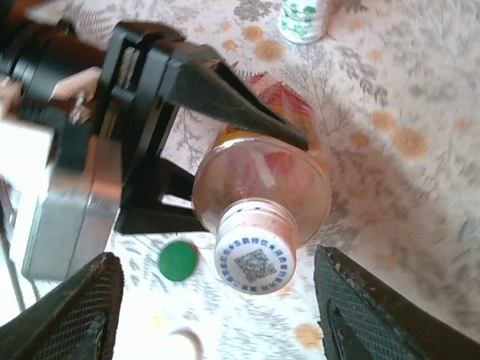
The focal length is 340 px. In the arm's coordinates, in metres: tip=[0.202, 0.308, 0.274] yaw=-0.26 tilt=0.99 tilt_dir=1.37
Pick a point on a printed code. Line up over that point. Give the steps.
Printed code: pixel (255, 266)
Where the gripper would land: (224, 283)
Offset right in the picture ≈ 0.011 m
Offset up in the picture ≈ 0.005 m
Picture right, in the arm's axes = (cos(yaw), sin(yaw)) = (cos(-0.26), sin(-0.26)) = (0.966, -0.257)
Picture up, in the arm's axes = (-sin(yaw), cos(yaw)) = (0.257, 0.966)
Move = offset right · picture right + offset up · picture up = 0.011 · (0.966, -0.257) + 0.005 · (0.257, 0.966) = (0.012, 0.002) m
New position = tip + move = (0.202, 0.308) + (0.012, 0.002) = (0.214, 0.310) m
Distance to move = √(0.012² + 0.002²) = 0.012 m
Lined up before moving (within 0.02 m)? 0.012 < 0.02, so yes
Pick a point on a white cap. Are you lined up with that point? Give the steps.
White cap: pixel (257, 231)
Where the gripper would land: (224, 283)
Offset right in the picture ≈ 0.012 m
Offset up in the picture ≈ 0.014 m
Picture right, in the arm's axes = (cos(yaw), sin(yaw)) = (cos(-0.26), sin(-0.26)) = (0.966, -0.257)
Picture up, in the arm's axes = (-sin(yaw), cos(yaw)) = (0.257, 0.966)
Move = offset right · picture right + offset up · picture up = 0.012 · (0.966, -0.257) + 0.014 · (0.257, 0.966) = (0.015, 0.010) m
New position = tip + move = (0.202, 0.308) + (0.015, 0.010) = (0.217, 0.318) m
Distance to move = √(0.015² + 0.010²) = 0.018 m
Lined up (within 0.02 m)? 0.018 < 0.02, so yes
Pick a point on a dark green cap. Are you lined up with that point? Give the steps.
Dark green cap: pixel (177, 258)
Where the gripper would land: (224, 283)
Offset right in the picture ≈ -0.063 m
Offset up in the picture ≈ 0.060 m
Picture right, in the arm's axes = (cos(yaw), sin(yaw)) = (cos(-0.26), sin(-0.26)) = (0.966, -0.257)
Picture up, in the arm's axes = (-sin(yaw), cos(yaw)) = (0.257, 0.966)
Move = offset right · picture right + offset up · picture up = -0.063 · (0.966, -0.257) + 0.060 · (0.257, 0.966) = (-0.045, 0.074) m
New position = tip + move = (0.202, 0.308) + (-0.045, 0.074) = (0.157, 0.382) m
Distance to move = √((-0.045)² + 0.074²) = 0.087 m
Lined up (within 0.02 m)? 0.087 ≥ 0.02, so no
